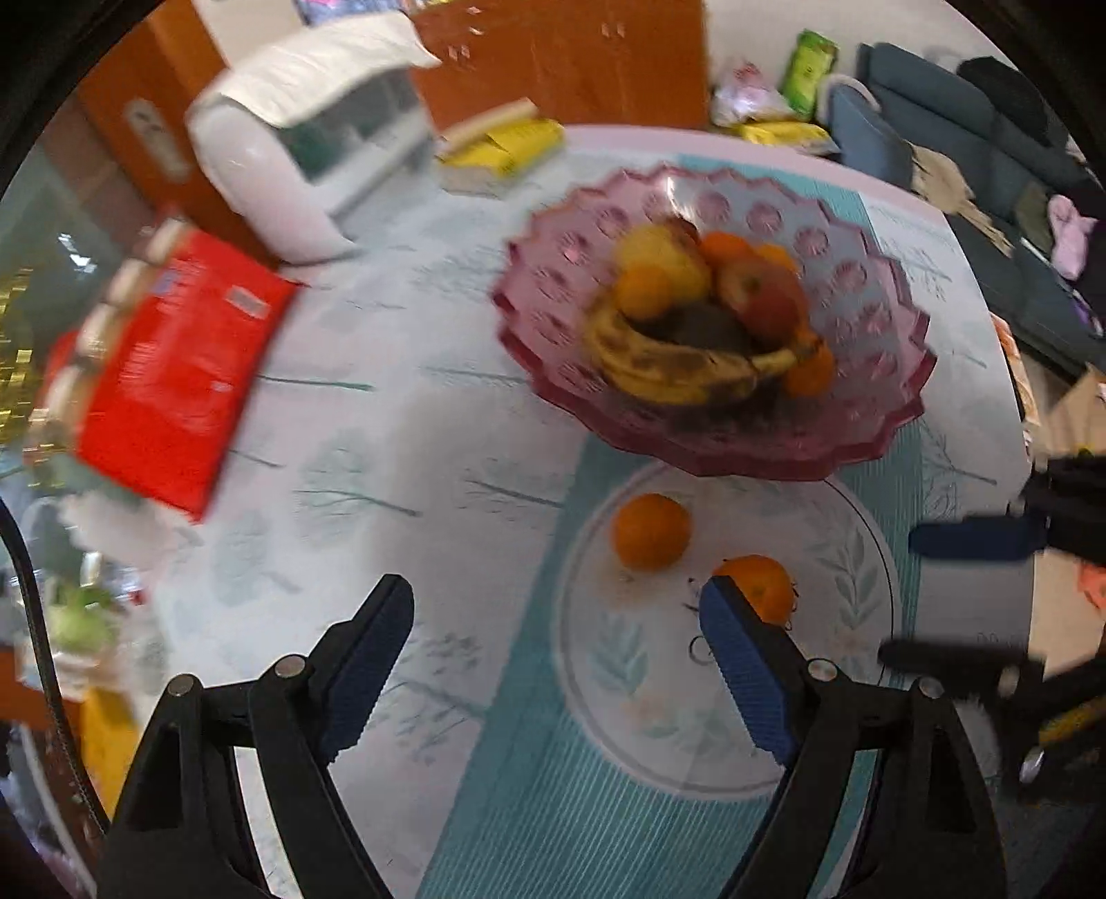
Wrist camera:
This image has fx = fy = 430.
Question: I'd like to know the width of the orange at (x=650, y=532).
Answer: Approximately 41 mm.

